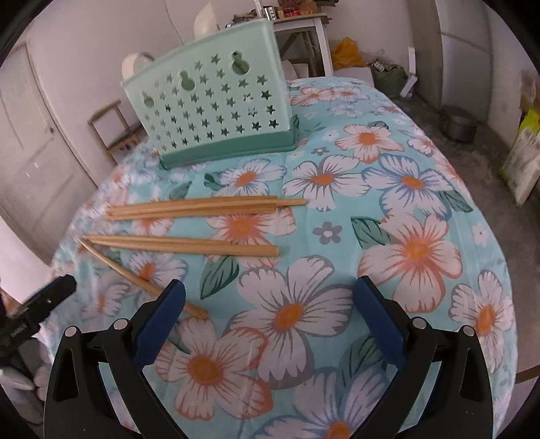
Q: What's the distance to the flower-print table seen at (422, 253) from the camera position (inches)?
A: Looks like 3.9 inches.
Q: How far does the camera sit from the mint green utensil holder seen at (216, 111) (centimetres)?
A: About 19.4 centimetres.
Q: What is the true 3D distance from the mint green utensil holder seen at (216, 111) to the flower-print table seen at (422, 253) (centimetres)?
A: Roughly 22.2 centimetres.
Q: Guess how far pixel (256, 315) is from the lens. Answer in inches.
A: It's roughly 4.2 inches from the lens.
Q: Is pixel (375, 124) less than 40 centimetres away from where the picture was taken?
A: Yes
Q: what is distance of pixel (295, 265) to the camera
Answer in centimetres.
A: Depth: 12.2 centimetres.
